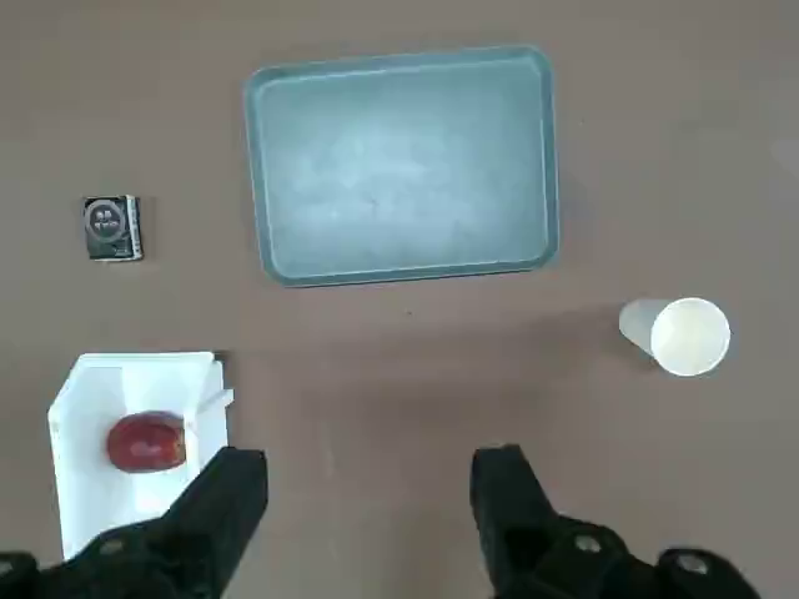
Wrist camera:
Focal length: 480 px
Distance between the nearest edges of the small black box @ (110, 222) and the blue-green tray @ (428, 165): 13.5 centimeters
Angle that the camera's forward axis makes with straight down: 7°
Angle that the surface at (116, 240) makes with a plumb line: 86°
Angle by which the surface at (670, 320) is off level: 10°
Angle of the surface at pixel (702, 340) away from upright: 74°
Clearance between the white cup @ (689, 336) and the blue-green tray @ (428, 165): 9.9 centimeters
